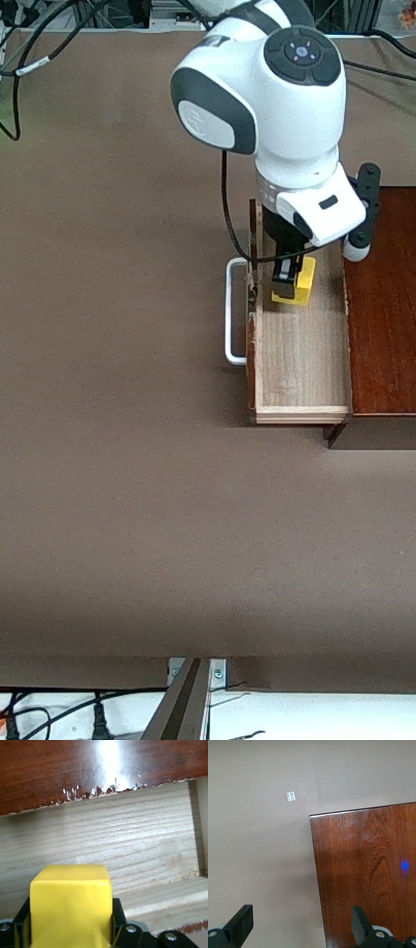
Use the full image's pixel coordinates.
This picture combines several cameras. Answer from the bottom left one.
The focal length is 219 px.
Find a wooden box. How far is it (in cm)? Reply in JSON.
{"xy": [49, 745], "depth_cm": 15.4}
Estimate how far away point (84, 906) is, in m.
0.132
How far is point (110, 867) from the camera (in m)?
0.256
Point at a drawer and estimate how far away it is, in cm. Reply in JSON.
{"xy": [77, 847], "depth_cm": 24.9}
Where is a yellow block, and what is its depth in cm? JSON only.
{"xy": [71, 910], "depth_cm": 13.2}
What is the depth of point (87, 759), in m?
0.158
